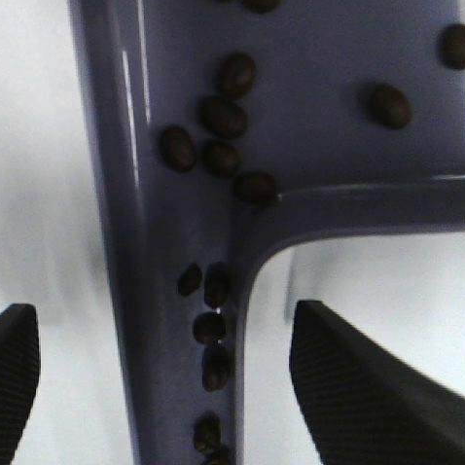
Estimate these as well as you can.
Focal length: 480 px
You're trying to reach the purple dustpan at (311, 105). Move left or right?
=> Hmm, right.
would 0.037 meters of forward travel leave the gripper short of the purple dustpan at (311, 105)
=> No.
